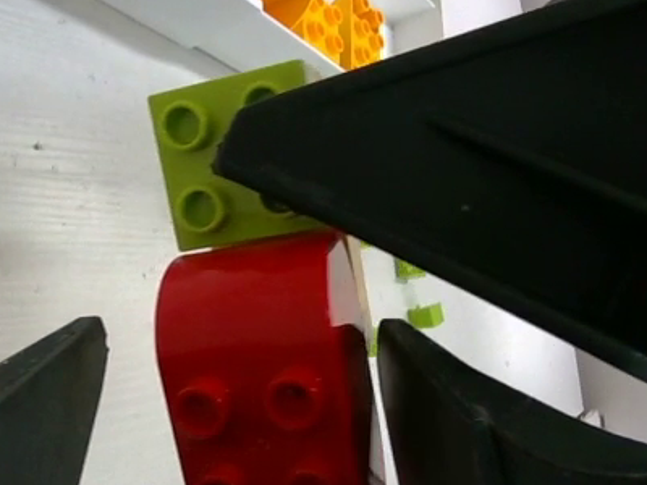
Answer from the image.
Looking through the camera, point x=73, y=443 is about one hundred nineteen millimetres away.
From the lens, point x=245, y=219 is about one hundred nineteen millimetres away.
In camera coordinates, point x=335, y=219 has a depth of one hundred nine millimetres.
Point x=545, y=141 appears at a camera distance of one hundred nine millimetres.
The distance between the lens and point x=502, y=430 is eighty-two millimetres.
The distance from the camera to point x=270, y=134 is one hundred eight millimetres.
The photo places point x=466, y=36 at a depth of one hundred six millimetres.
